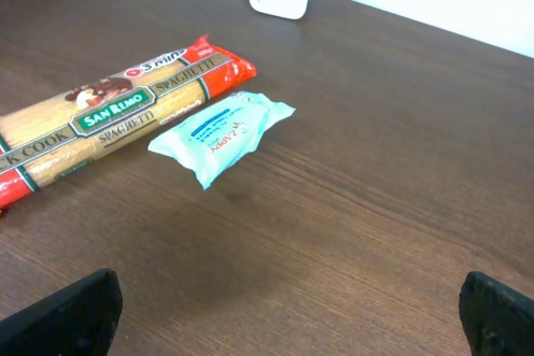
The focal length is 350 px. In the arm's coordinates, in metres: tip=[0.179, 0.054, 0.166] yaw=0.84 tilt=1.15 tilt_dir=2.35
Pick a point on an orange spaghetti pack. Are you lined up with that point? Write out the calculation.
Orange spaghetti pack: pixel (16, 152)
Spot straight below the gripper: below the picture
Offset right in the picture ≈ -0.213 m
Offset up in the picture ≈ 0.158 m
Picture right, in the arm's axes = (cos(yaw), sin(yaw)) = (cos(0.84), sin(0.84)) = (0.667, 0.745)
Picture up, in the arm's axes = (-sin(yaw), cos(yaw)) = (-0.745, 0.667)
Move = offset right · picture right + offset up · picture up = -0.213 · (0.667, 0.745) + 0.158 · (-0.745, 0.667) = (-0.260, -0.053) m
Target = tip + move = (0.179, 0.054) + (-0.260, -0.053) = (-0.081, 0.001) m
Length of the move = √((-0.260)² + (-0.053)²) = 0.265 m
Lined up (within 0.02 m)? 0.265 ≥ 0.02, so no
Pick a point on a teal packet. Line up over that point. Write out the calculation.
Teal packet: pixel (218, 136)
Spot straight below the gripper: below the picture
Offset right in the picture ≈ -0.051 m
Offset up in the picture ≈ 0.195 m
Picture right, in the arm's axes = (cos(yaw), sin(yaw)) = (cos(0.84), sin(0.84)) = (0.667, 0.745)
Picture up, in the arm's axes = (-sin(yaw), cos(yaw)) = (-0.745, 0.667)
Move = offset right · picture right + offset up · picture up = -0.051 · (0.667, 0.745) + 0.195 · (-0.745, 0.667) = (-0.179, 0.092) m
Target = tip + move = (0.179, 0.054) + (-0.179, 0.092) = (0.000, 0.146) m
Length of the move = √((-0.179)² + 0.092²) = 0.201 m
Lined up before the move (within 0.02 m)? 0.201 ≥ 0.02, so no
